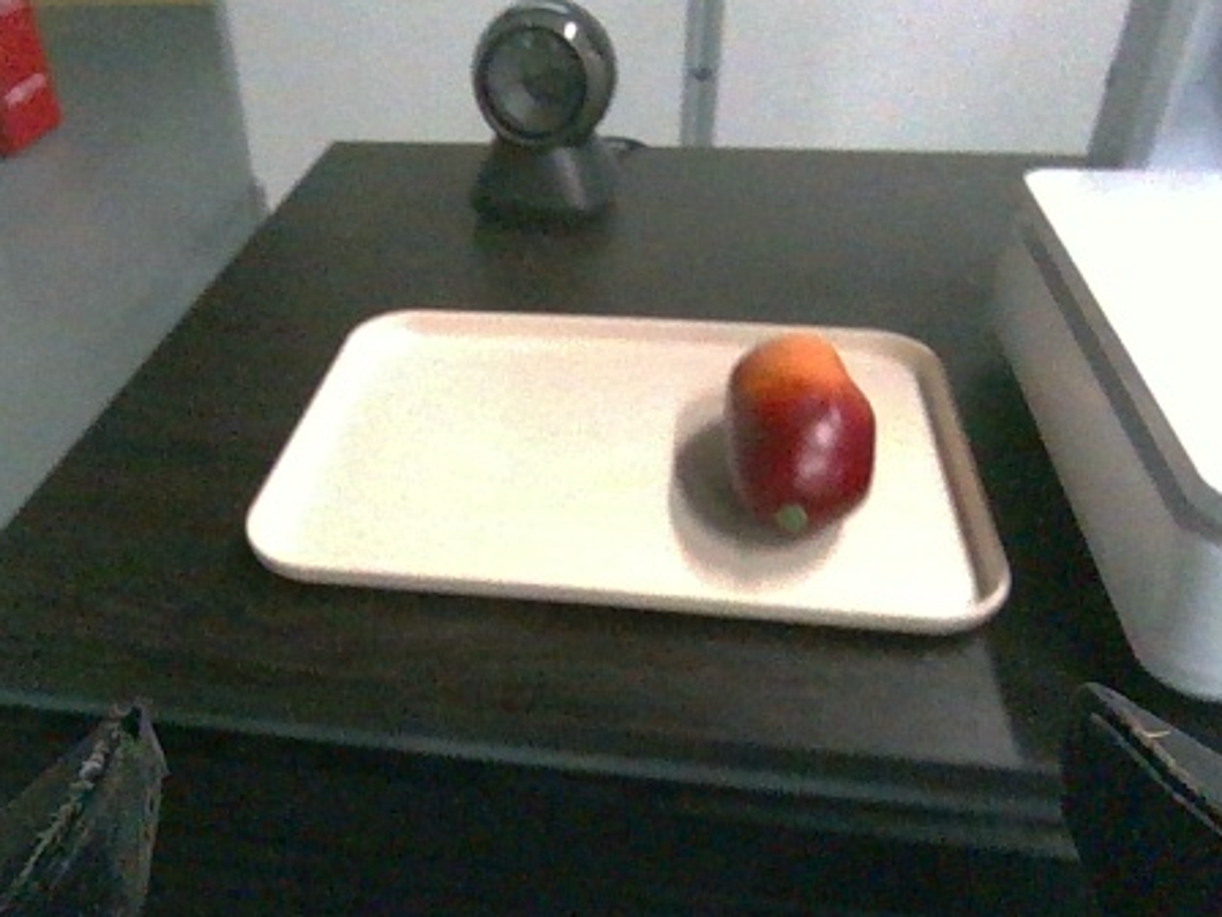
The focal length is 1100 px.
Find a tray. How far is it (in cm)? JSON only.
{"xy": [503, 446], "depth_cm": 51.9}
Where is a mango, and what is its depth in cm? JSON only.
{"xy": [800, 427], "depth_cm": 42.8}
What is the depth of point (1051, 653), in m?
0.40
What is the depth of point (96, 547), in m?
0.47
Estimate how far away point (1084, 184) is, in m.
0.52
